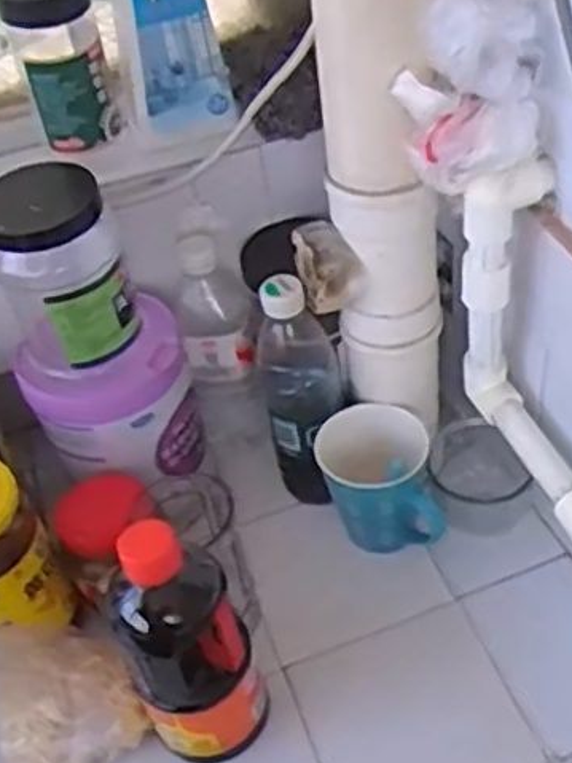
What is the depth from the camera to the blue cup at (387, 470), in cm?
78.2
